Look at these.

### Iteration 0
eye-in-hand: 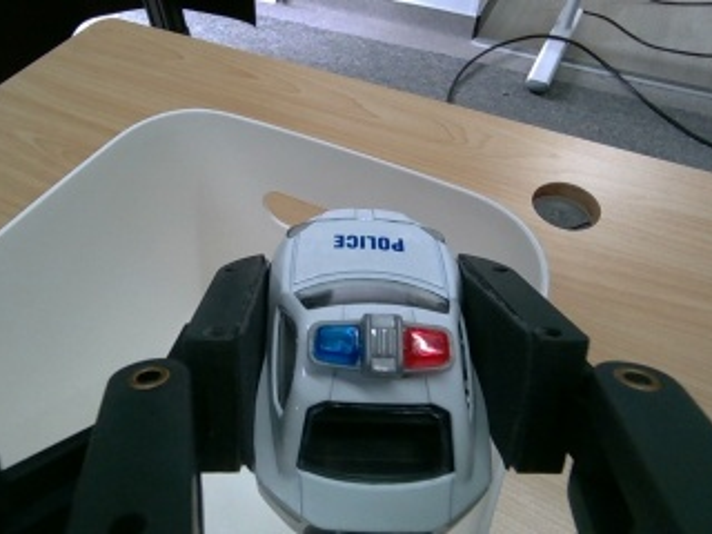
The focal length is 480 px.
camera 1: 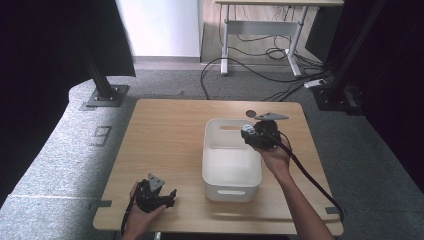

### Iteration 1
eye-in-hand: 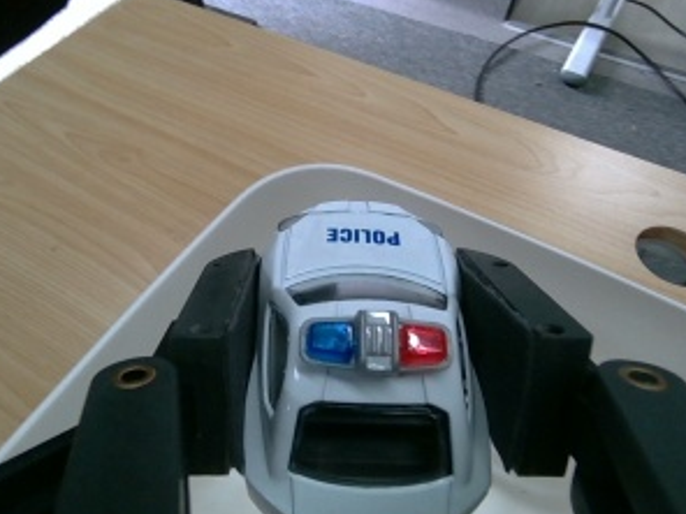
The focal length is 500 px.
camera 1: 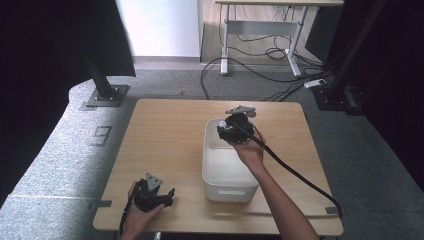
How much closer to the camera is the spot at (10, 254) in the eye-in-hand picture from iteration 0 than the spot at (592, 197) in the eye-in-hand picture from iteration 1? 21.3 cm
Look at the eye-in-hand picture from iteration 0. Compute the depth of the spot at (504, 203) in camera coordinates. 38.1 cm
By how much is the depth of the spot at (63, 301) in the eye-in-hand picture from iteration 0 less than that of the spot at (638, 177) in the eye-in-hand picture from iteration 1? 19.7 cm
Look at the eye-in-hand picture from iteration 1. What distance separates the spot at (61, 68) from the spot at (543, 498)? 48.7 cm
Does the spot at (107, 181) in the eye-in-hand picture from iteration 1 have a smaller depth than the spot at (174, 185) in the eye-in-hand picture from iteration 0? No
